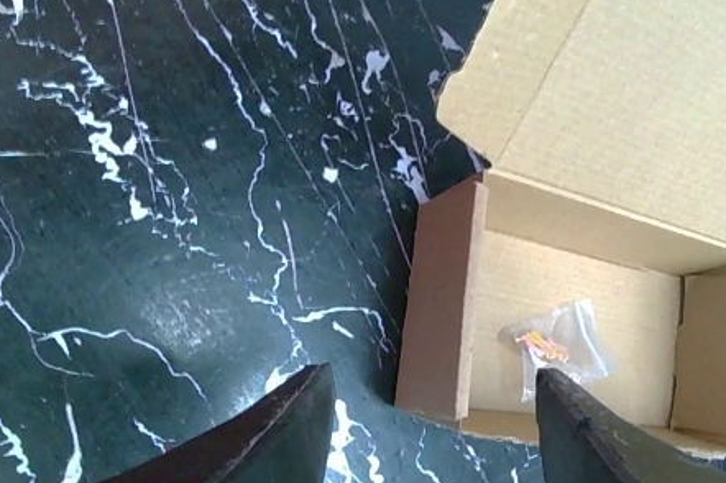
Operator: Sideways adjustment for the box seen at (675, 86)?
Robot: I'd say 9.3 centimeters right.
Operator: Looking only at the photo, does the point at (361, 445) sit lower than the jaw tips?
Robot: Yes.
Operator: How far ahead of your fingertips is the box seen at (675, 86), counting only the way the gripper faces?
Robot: Roughly 14.1 centimeters ahead of the tips.
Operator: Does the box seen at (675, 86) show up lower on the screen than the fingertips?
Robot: No.
